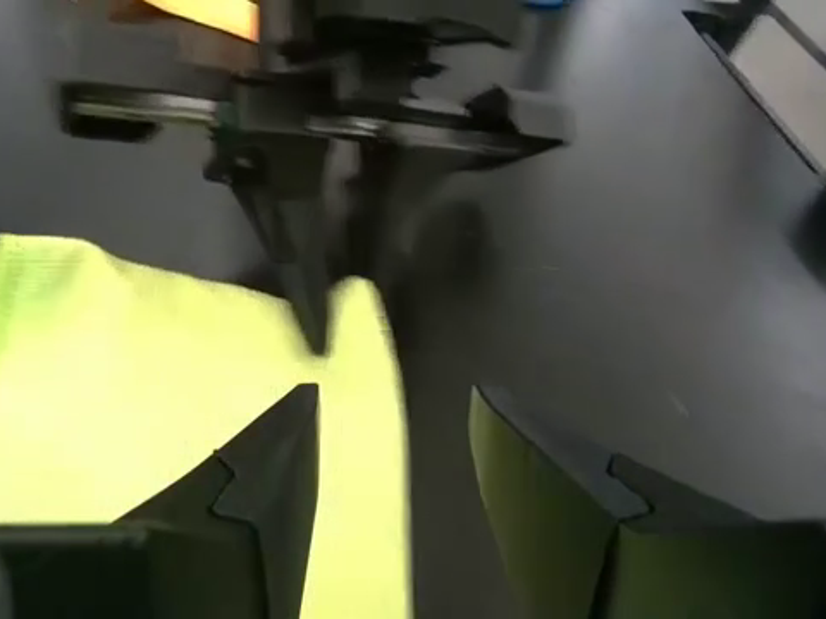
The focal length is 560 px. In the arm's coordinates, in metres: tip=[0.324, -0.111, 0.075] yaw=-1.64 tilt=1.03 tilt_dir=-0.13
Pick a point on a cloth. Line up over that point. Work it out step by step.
Cloth: pixel (114, 360)
Where the gripper would land: (356, 533)
Gap right in the picture ≈ -0.085 m
Gap up in the picture ≈ 0.057 m
Picture right, in the arm's axes = (cos(yaw), sin(yaw)) = (cos(-1.64), sin(-1.64)) = (-0.069, -0.998)
Picture up, in the arm's axes = (-sin(yaw), cos(yaw)) = (0.998, -0.069)
Move = gap right · picture right + gap up · picture up = -0.085 · (-0.069, -0.998) + 0.057 · (0.998, -0.069) = (0.063, 0.081) m
Goal = tip + move = (0.324, -0.111) + (0.063, 0.081) = (0.387, -0.030) m
Distance to move = √(0.063² + 0.081²) = 0.103 m
Already lined up (within 0.02 m)? 0.103 ≥ 0.02, so no
